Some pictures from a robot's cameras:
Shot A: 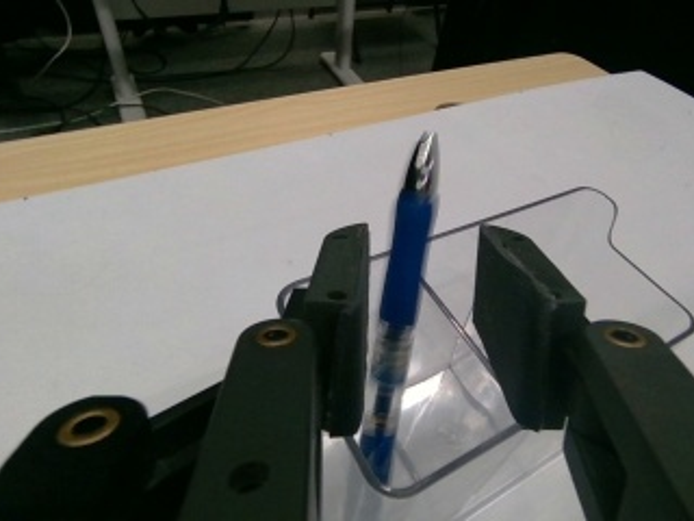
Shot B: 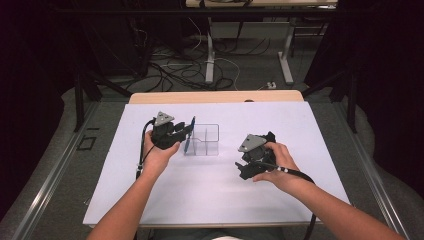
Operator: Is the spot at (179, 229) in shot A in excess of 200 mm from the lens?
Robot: yes
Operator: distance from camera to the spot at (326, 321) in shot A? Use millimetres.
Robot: 79 mm
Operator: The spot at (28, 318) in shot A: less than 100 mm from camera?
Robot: no
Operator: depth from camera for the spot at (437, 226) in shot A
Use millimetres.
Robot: 297 mm
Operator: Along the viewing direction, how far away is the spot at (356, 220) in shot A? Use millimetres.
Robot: 296 mm
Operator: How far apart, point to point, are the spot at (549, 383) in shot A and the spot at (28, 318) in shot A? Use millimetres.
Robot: 243 mm
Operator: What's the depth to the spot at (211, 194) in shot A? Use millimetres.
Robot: 304 mm
